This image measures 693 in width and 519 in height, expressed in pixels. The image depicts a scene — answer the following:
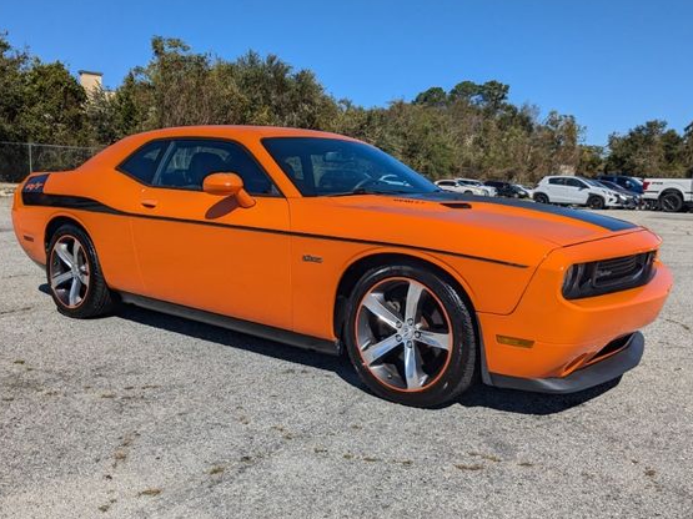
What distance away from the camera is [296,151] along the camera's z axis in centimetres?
404

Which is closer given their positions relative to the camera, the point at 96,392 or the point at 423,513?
the point at 423,513

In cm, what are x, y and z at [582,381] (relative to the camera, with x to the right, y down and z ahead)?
(113, 58, 307)

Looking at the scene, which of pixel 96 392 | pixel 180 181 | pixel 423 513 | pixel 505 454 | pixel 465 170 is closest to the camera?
pixel 423 513

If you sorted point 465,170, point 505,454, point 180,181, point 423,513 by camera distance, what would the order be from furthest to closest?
point 465,170
point 180,181
point 505,454
point 423,513

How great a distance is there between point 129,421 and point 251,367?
3.07ft

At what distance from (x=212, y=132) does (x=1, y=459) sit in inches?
93.5

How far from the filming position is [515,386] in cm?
304

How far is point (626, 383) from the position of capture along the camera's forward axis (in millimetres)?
3782

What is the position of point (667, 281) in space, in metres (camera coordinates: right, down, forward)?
(1.82, 0.12, 3.62)

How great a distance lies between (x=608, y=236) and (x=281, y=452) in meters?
1.93

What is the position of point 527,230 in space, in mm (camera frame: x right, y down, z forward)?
(862, -140, 3045)

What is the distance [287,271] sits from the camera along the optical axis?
11.7 feet

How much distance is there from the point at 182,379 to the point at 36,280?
3.54 m

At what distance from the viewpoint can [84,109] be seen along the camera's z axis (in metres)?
29.5

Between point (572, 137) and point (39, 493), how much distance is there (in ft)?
202

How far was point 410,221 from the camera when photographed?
3.20 meters

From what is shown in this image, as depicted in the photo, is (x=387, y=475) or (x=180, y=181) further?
(x=180, y=181)

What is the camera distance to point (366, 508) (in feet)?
7.67

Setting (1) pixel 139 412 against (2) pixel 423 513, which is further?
(1) pixel 139 412

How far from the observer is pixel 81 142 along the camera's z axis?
28.7 m

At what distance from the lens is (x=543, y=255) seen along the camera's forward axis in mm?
2827

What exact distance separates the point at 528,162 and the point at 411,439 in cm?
5611
